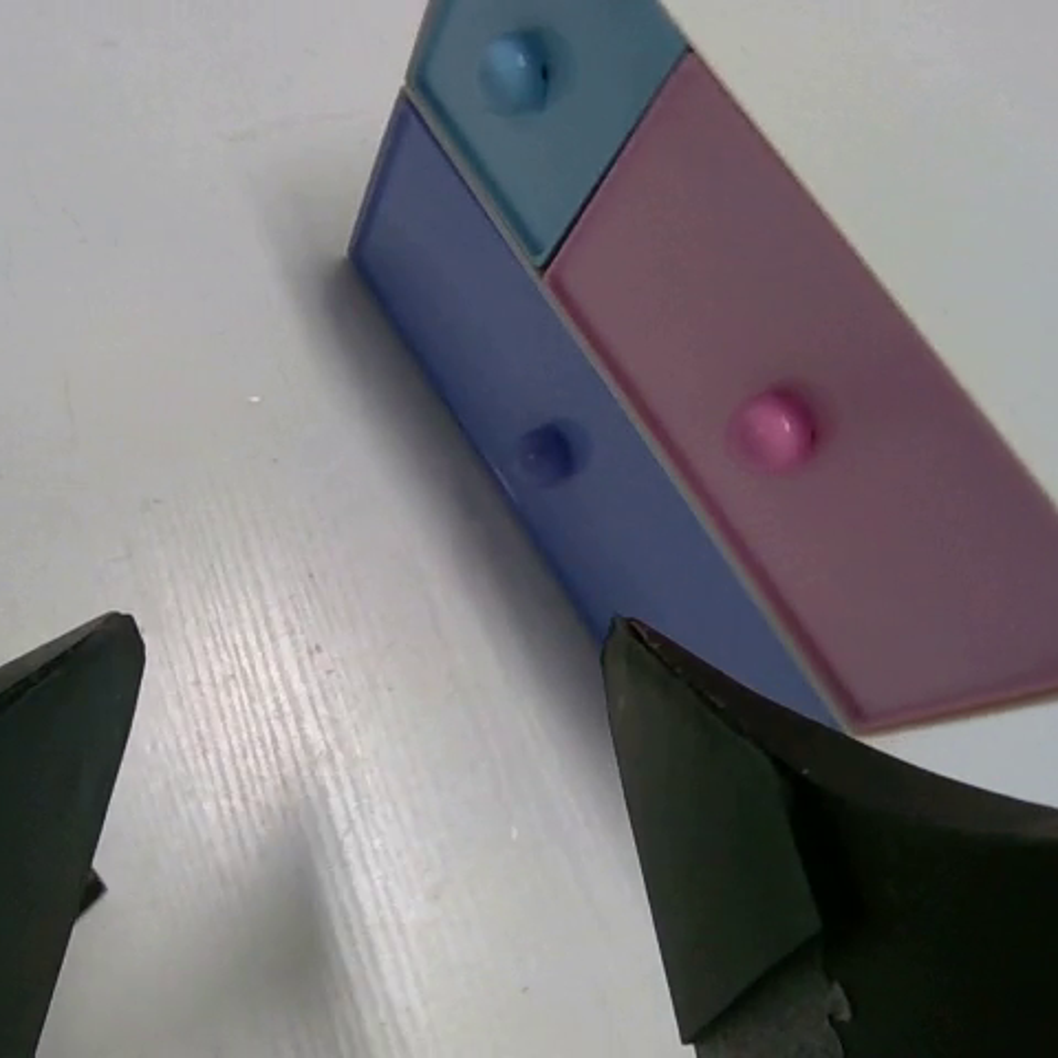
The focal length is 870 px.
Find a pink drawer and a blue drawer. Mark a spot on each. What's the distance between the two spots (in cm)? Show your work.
Pink drawer: at (803, 463), depth ≈ 20.0 cm
Blue drawer: at (547, 450), depth ≈ 27.1 cm
Difference in the image plane ≈ 4.9 cm
Depth difference = 27.1 - 20.0 = 7.1 cm
Straight-line distance = √(difference in the image plane² + depth difference²) = √(4.9² + 7.1²) = 8.6 cm
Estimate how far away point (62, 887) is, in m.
0.118
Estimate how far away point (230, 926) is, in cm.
23.5
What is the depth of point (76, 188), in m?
0.311
